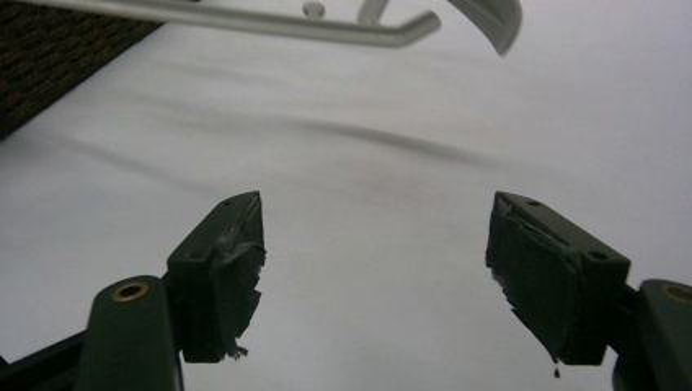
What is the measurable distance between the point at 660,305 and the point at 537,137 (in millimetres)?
197

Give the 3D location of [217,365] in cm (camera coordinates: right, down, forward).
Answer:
(-6.2, 8.3, 17.2)

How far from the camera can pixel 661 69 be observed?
25.6cm

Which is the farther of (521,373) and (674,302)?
(521,373)

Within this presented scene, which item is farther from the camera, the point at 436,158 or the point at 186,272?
the point at 436,158

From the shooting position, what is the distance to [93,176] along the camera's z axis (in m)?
0.276

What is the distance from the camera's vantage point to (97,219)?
9.70 inches

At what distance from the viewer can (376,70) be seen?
0.304 meters

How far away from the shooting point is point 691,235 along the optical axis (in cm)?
17.9

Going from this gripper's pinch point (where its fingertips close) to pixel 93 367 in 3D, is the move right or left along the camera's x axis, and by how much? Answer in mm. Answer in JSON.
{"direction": "left", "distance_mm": 43}

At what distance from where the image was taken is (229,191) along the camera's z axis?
0.243m

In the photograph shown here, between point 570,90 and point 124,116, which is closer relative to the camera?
point 570,90

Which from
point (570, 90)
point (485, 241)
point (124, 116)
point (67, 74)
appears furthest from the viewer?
point (67, 74)

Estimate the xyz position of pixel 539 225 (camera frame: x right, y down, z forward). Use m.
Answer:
(0.044, 0.007, 0.080)

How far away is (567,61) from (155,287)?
0.321 metres

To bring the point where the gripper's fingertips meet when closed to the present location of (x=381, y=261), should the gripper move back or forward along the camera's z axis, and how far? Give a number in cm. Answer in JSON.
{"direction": "forward", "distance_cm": 8.2}

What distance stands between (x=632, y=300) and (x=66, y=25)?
473mm

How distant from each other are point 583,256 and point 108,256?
0.827 feet

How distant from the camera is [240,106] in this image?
30.2cm

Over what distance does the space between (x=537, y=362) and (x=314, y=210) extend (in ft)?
0.457

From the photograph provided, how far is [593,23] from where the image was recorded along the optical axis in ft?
0.985

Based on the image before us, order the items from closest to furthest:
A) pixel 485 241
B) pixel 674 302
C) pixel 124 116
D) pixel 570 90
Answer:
pixel 674 302
pixel 485 241
pixel 570 90
pixel 124 116

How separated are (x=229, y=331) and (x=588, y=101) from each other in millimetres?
276

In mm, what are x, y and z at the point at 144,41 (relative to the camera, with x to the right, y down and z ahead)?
(-236, -181, 414)

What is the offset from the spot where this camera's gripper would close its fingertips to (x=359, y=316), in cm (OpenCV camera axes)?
(-0.2, 5.4, 6.5)

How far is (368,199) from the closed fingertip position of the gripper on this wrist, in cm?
10.9

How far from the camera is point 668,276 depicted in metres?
0.168
